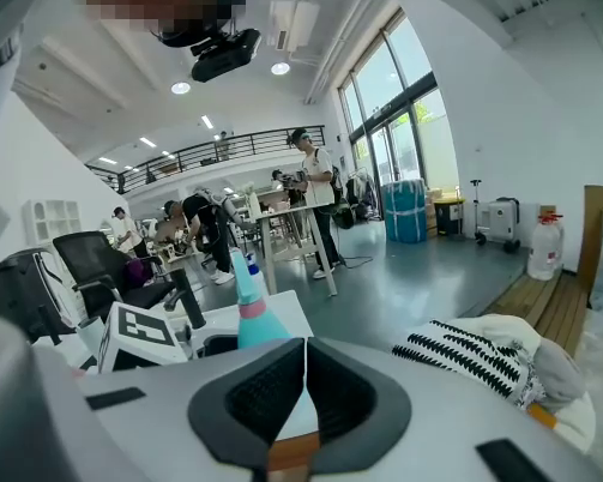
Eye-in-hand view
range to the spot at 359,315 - 110.9 cm.
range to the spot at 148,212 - 542.3 cm.
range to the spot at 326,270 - 137.3 cm.
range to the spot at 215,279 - 231.4 cm.
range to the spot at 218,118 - 512.5 cm.
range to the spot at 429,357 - 41.4 cm.
